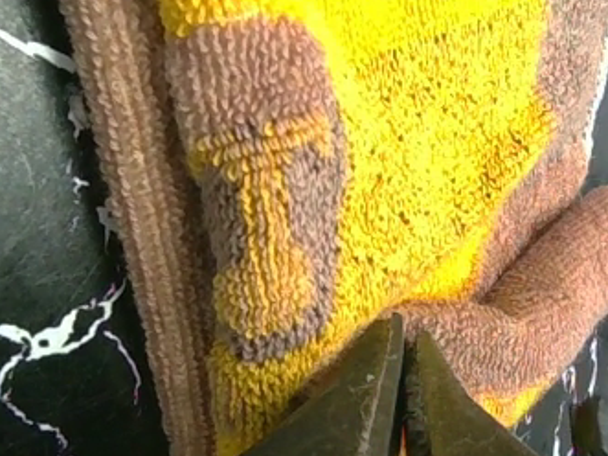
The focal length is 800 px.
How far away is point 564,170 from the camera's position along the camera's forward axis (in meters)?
0.186

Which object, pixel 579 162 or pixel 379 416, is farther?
pixel 579 162

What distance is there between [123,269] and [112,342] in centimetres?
1.0

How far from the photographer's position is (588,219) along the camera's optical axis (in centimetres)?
18.9

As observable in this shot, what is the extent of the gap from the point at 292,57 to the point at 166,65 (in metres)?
0.015

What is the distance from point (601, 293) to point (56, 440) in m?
0.131

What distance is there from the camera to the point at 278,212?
0.106 m

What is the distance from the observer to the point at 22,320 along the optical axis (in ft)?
0.325

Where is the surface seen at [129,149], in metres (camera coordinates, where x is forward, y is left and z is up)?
(0.099, 0.021, 0.009)

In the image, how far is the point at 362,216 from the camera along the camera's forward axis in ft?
0.405

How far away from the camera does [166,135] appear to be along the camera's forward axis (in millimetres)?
102

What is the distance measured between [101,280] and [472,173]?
0.072 metres

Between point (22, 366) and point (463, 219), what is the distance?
0.082m

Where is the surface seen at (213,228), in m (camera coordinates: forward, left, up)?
(0.107, 0.011, 0.000)

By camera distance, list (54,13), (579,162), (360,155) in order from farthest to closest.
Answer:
1. (579,162)
2. (360,155)
3. (54,13)

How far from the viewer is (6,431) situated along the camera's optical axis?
0.331ft

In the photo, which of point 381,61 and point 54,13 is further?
point 381,61

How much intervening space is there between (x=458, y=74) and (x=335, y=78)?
0.035m

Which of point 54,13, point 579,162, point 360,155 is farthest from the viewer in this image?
point 579,162

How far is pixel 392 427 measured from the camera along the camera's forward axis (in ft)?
0.334

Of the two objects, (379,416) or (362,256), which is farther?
(362,256)

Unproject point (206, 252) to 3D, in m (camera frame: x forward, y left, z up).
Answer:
(0.111, 0.013, -0.003)

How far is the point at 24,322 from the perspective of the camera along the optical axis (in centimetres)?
9.9
